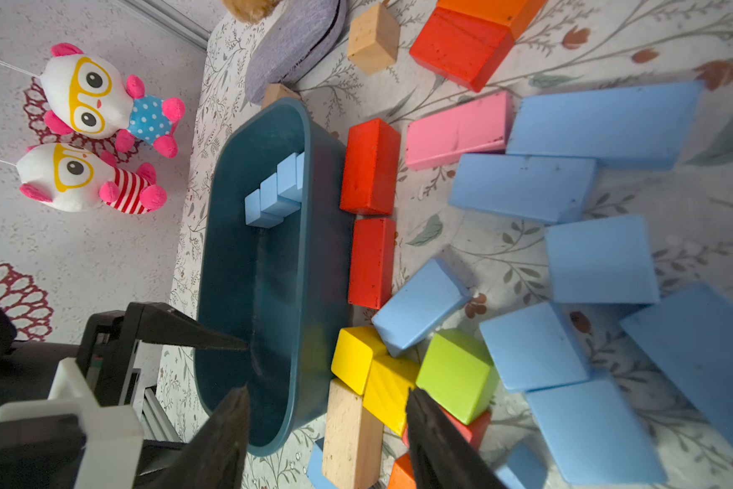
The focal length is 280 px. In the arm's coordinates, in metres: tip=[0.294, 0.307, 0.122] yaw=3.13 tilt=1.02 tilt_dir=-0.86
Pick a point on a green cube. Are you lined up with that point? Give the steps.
Green cube: at (458, 378)
Where the gripper would land, going straight down: (438, 376)
Offset right in the picture ≈ 0.010 m
Offset up in the picture ≈ 0.001 m
Picture right, in the arm's axes = (cos(yaw), sin(yaw)) = (cos(3.13), sin(3.13)) = (-1.000, 0.012)
Picture up, in the arm's axes = (-sin(yaw), cos(yaw)) = (-0.012, -1.000)
Move = offset right · picture right + offset up · picture up = 0.010 · (-1.000, 0.012) + 0.001 · (-0.012, -1.000) = (-0.010, -0.001) m
New position = tip + move = (0.294, 0.307) + (-0.010, -0.001) = (0.284, 0.306) m
Length of the move = √((-0.010)² + (-0.001)²) = 0.010 m
Lined up (within 0.02 m)? 0.010 < 0.02, so yes
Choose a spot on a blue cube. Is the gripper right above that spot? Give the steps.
Blue cube: at (536, 351)
Where the gripper would land, going straight down: (438, 376)
Offset right in the picture ≈ 0.044 m
Offset up in the picture ≈ 0.016 m
Picture right, in the arm's axes = (cos(yaw), sin(yaw)) = (cos(3.13), sin(3.13)) = (-1.000, 0.012)
Picture up, in the arm's axes = (-sin(yaw), cos(yaw)) = (-0.012, -1.000)
Move = offset right · picture right + offset up · picture up = 0.044 · (-1.000, 0.012) + 0.016 · (-0.012, -1.000) = (-0.044, -0.015) m
New position = tip + move = (0.294, 0.307) + (-0.044, -0.015) = (0.250, 0.292) m
Length of the move = √((-0.044)² + (-0.015)²) = 0.046 m
Lined up (within 0.02 m)? 0.046 ≥ 0.02, so no
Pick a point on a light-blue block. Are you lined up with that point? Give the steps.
Light-blue block: at (628, 126)
Where the gripper would land, going straight down: (438, 376)
Offset right in the picture ≈ 0.086 m
Offset up in the picture ≈ 0.103 m
Picture right, in the arm's axes = (cos(yaw), sin(yaw)) = (cos(3.13), sin(3.13)) = (-1.000, 0.012)
Picture up, in the arm's axes = (-sin(yaw), cos(yaw)) = (-0.012, -1.000)
Move = offset right · picture right + offset up · picture up = 0.086 · (-1.000, 0.012) + 0.103 · (-0.012, -1.000) = (-0.087, -0.102) m
New position = tip + move = (0.294, 0.307) + (-0.087, -0.102) = (0.207, 0.205) m
Length of the move = √((-0.087)² + (-0.102)²) = 0.134 m
Lined up (within 0.02 m)? 0.134 ≥ 0.02, so no
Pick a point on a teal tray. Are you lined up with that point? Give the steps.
Teal tray: at (273, 281)
Where the gripper would land, going straight down: (438, 376)
Offset right in the picture ≈ -0.191 m
Offset up in the picture ≈ 0.063 m
Picture right, in the arm's axes = (cos(yaw), sin(yaw)) = (cos(3.13), sin(3.13)) = (-1.000, 0.012)
Picture up, in the arm's axes = (-sin(yaw), cos(yaw)) = (-0.012, -1.000)
Move = offset right · picture right + offset up · picture up = -0.191 · (-1.000, 0.012) + 0.063 · (-0.012, -1.000) = (0.190, -0.065) m
New position = tip + move = (0.294, 0.307) + (0.190, -0.065) = (0.484, 0.242) m
Length of the move = √(0.190² + (-0.065)²) = 0.201 m
Lined up (within 0.02 m)? 0.201 ≥ 0.02, so no
